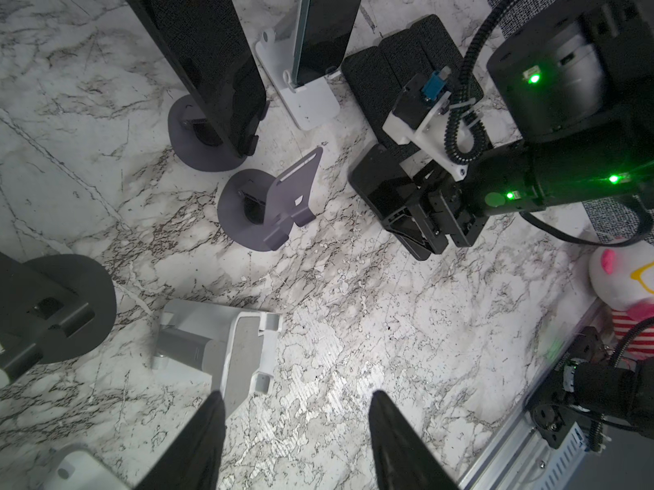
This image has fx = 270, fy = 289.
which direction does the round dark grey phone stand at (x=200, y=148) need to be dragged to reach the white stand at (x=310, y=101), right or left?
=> right
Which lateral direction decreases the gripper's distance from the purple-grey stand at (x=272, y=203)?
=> left
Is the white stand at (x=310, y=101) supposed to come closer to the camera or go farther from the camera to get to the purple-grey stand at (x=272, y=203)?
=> closer
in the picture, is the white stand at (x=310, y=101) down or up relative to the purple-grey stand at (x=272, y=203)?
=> up
